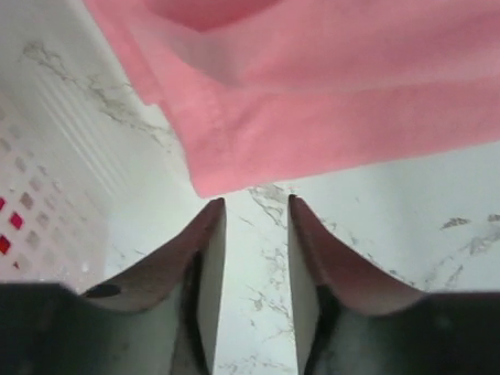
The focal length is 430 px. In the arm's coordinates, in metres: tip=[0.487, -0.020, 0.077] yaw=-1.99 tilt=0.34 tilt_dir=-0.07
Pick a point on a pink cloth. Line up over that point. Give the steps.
Pink cloth: pixel (311, 30)
Spot straight below the gripper: (272, 121)
Offset right in the image ~ 0.016 m
Offset up in the image ~ 0.043 m
Image right, in the arm's axes = (cos(yaw), sin(yaw)) = (cos(-1.99), sin(-1.99)) = (-0.407, -0.913)
Image up, in the arm's axes = (-sin(yaw), cos(yaw)) = (0.913, -0.407)
Move = offset right * image right + offset up * image up = 0.016 * (-0.407, -0.913) + 0.043 * (0.913, -0.407) = (0.033, -0.032) m
Goal = tip + move = (0.487, -0.020) + (0.033, -0.032) = (0.520, -0.052) m
Length of the move = sqrt(0.033**2 + (-0.032)**2) = 0.046 m
Lined up to begin with (within 0.02 m)? 0.046 >= 0.02, so no
